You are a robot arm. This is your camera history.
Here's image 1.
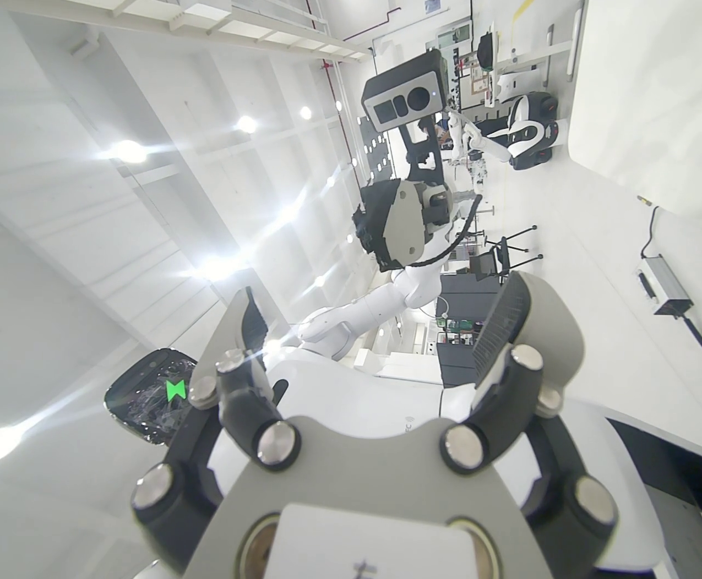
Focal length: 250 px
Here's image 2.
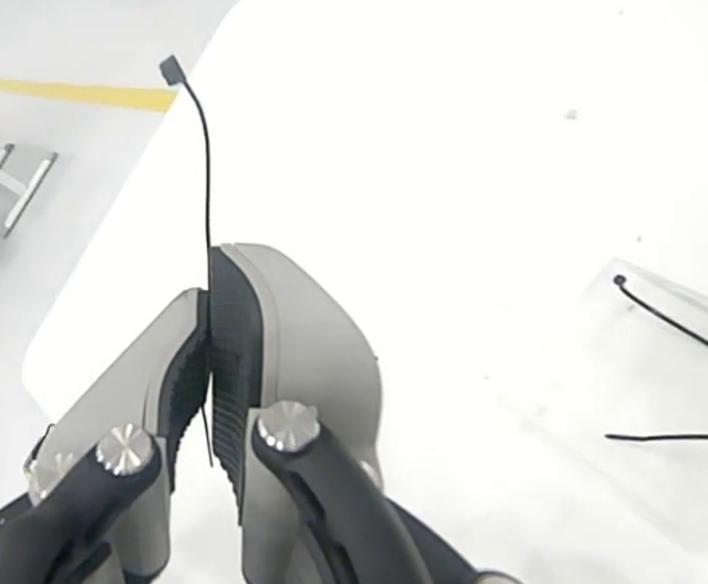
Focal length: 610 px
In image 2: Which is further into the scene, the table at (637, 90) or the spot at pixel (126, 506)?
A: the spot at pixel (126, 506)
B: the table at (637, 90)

B

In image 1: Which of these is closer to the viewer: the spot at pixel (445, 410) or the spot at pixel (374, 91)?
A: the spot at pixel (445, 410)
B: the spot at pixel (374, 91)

B

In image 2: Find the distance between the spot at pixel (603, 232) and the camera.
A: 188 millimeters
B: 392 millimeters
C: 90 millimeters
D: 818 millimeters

B

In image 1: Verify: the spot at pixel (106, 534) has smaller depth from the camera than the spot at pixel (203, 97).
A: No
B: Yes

B

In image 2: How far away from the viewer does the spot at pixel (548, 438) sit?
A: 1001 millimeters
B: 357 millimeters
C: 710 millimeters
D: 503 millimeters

B

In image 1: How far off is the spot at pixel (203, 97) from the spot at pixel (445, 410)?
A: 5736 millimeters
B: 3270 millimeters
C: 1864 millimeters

A

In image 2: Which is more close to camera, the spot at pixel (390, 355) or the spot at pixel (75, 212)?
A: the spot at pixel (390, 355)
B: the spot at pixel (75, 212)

A

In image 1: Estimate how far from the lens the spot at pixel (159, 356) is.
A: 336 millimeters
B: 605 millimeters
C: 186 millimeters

B

